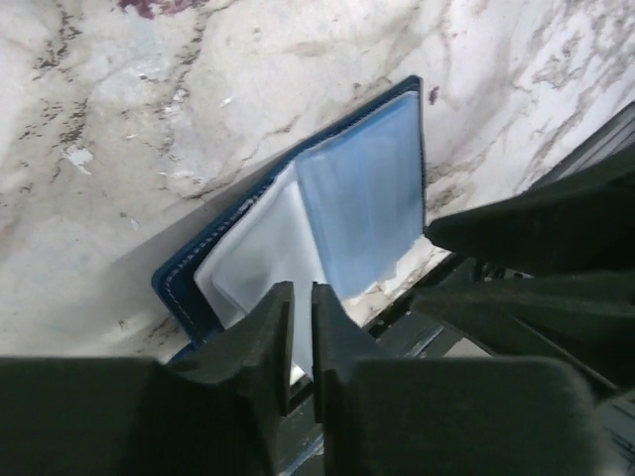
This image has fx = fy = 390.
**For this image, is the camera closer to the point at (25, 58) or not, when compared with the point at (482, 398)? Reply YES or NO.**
NO.

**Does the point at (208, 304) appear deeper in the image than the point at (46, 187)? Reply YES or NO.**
YES.

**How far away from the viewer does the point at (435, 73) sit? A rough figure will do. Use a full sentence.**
Relative to the camera, the point at (435, 73) sits at a depth of 0.20 m.

